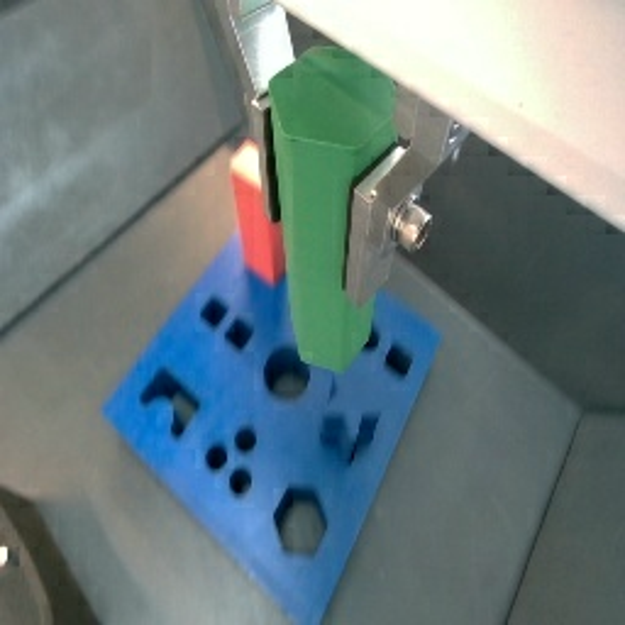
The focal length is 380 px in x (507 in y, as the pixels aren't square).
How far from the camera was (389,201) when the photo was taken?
0.353ft

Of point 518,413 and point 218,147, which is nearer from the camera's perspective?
point 518,413

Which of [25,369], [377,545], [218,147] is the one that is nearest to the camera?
[377,545]

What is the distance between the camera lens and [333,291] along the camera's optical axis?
0.471ft

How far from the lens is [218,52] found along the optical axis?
21.28 inches

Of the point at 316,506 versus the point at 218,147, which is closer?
the point at 316,506

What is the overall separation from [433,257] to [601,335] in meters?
0.17

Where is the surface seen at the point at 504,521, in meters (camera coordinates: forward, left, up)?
(0.349, -0.184, -0.145)

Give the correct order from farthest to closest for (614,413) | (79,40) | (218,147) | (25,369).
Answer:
(218,147) → (79,40) → (25,369) → (614,413)

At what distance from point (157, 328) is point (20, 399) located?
0.478ft

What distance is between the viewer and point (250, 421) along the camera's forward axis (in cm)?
33.5

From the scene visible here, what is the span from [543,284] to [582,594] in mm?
198

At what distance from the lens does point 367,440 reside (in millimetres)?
325

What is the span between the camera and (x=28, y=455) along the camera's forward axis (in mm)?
371

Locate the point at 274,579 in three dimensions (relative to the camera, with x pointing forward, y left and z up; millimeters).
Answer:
(286, 23, -152)

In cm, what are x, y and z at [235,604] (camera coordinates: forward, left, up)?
(32.2, 6.0, -18.7)

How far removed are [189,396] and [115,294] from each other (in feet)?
0.52

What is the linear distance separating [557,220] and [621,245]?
0.155 feet

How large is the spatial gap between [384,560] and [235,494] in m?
0.14

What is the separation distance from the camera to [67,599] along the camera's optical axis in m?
0.29

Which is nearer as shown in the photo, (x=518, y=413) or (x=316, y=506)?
(x=316, y=506)

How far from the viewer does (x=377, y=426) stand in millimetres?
333

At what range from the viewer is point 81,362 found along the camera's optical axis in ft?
1.35
